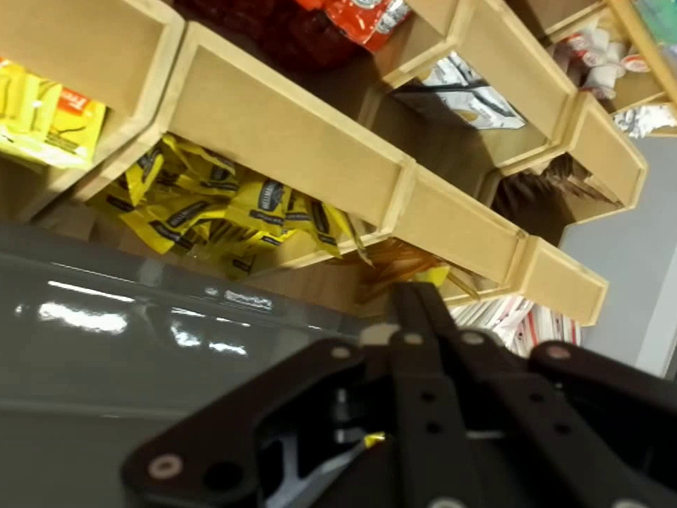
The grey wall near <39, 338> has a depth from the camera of 38 centimetres.
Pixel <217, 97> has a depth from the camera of 25 centimetres.
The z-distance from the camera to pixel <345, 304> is 57 centimetres.
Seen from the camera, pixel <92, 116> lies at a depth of 24 centimetres.
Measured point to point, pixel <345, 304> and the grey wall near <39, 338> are 30 centimetres apart.
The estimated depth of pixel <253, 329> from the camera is 51 centimetres.
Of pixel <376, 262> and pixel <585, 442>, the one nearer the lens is pixel <585, 442>.
